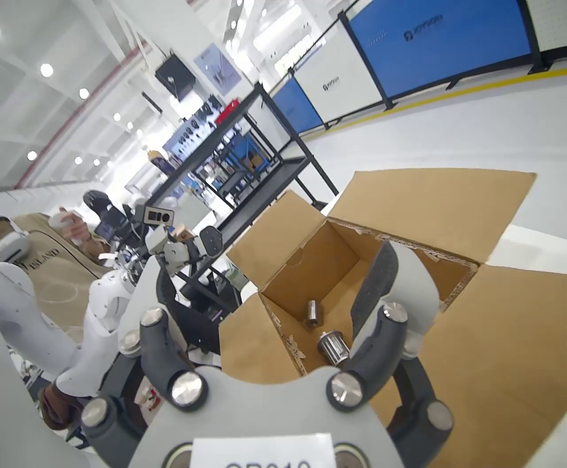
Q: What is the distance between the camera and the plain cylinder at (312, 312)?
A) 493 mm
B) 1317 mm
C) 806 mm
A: A
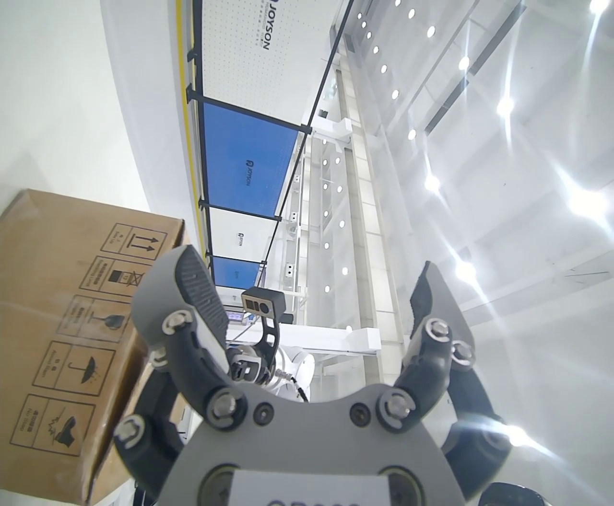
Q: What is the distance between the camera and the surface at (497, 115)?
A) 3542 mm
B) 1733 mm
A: A
